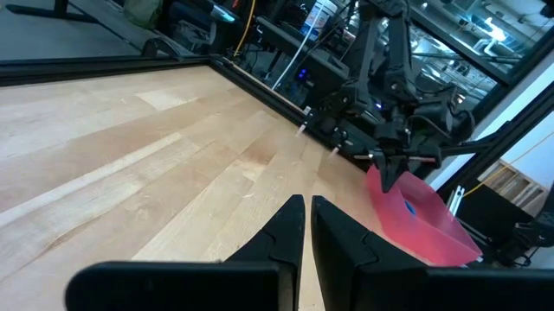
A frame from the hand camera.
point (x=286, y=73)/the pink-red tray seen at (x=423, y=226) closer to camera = the pink-red tray seen at (x=423, y=226)
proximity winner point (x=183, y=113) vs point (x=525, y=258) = point (x=183, y=113)
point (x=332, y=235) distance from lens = 7 cm
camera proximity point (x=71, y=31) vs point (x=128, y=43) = point (x=71, y=31)
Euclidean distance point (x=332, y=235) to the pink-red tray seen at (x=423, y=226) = 52 cm
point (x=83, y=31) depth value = 261 cm
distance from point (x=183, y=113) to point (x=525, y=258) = 94 cm
